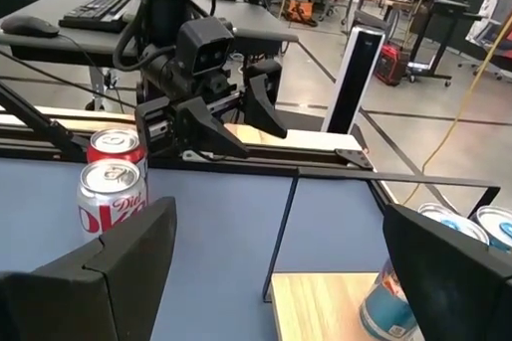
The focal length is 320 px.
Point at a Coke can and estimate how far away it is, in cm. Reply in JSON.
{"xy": [112, 190], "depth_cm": 30.3}
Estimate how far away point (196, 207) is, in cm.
47.6
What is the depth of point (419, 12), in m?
3.990
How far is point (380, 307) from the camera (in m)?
0.286
